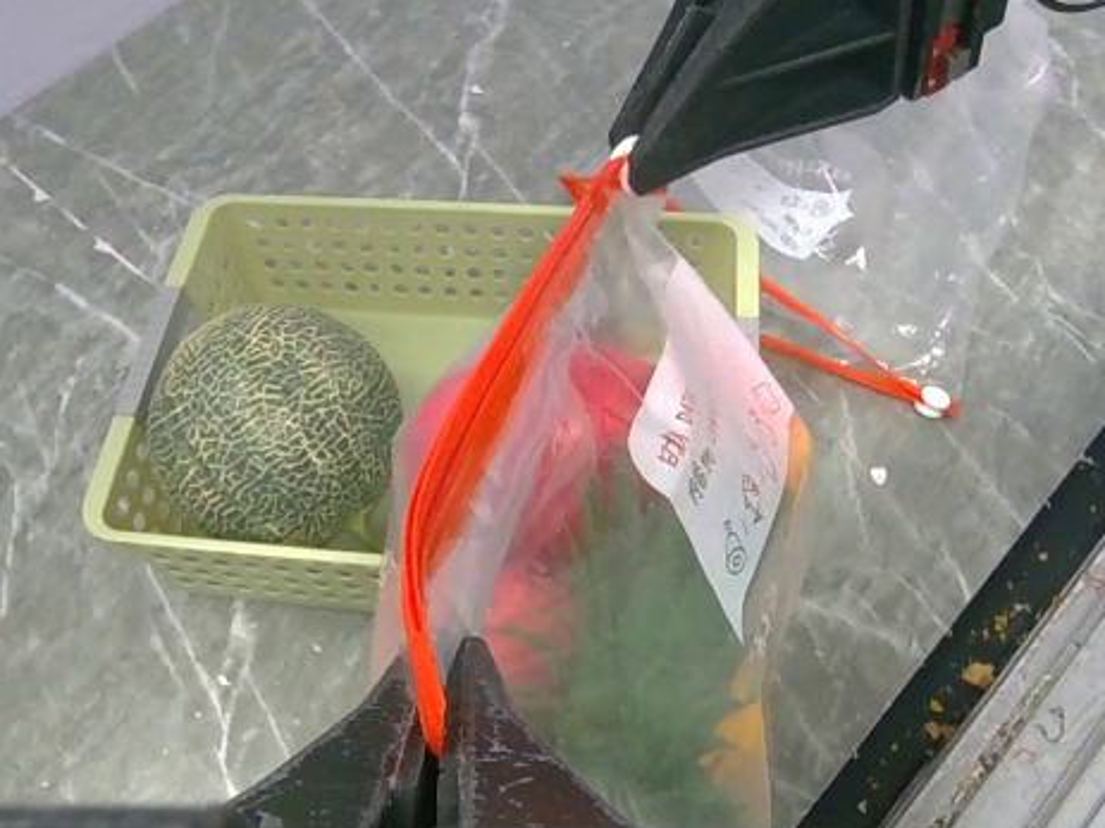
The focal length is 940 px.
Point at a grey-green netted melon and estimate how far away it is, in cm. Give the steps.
Location: (273, 406)
Opposite edges: (261, 539), (286, 307)
Apparent span = sqrt((286 - 261)^2 + (539 - 307)^2) = 233 px
True span ≈ 10.3 cm
Depth = focal length * true span / apparent span = 940 * 10.3 / 233 = 41.6 cm
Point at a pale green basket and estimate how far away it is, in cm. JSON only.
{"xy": [423, 275], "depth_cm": 52.3}
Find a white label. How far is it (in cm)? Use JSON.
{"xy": [793, 220], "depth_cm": 56.3}
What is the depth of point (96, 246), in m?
0.603
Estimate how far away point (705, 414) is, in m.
0.225
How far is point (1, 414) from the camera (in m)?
0.548
